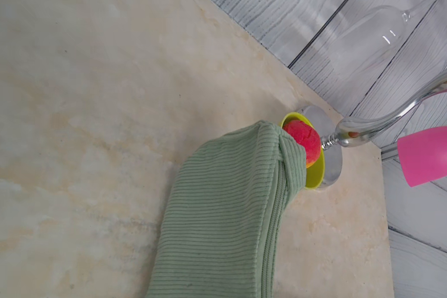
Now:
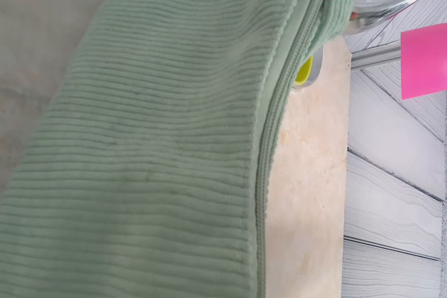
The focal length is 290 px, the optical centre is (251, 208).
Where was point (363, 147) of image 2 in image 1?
[406, 225]
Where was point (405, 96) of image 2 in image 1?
[411, 185]
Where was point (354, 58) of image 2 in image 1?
[384, 151]
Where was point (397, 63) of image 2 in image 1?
hidden
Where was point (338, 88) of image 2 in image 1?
[368, 177]
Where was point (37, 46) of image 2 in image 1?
[148, 198]
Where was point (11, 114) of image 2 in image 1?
[134, 233]
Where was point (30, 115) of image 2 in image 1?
[142, 233]
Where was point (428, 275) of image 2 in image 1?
out of view
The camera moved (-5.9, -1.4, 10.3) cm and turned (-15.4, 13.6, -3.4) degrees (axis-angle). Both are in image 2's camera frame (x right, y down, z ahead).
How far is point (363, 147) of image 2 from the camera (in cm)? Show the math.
Same point in image 1: (406, 225)
Lens distortion: small
With the camera's turn undone = (406, 225) rotated by (15.4, -13.6, 3.4) degrees = (329, 154)
Parallax in x = 329 - 363 = -34 px
Pixels from centre = 329 - 251 = 78 px
Depth = (focal length × move right - pixels from centre × move ahead) / parallax = (290 × (-5.9) - 78 × 10.3) / (-34) = (-1711 - 803.4) / (-34) = -2514.4 / (-34) = 74.0 cm
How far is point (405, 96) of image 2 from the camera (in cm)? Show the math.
Same point in image 1: (411, 185)
Lens distortion: small, but non-square pixels can throw off triangulation
Estimated depth ≈ 40.3 cm
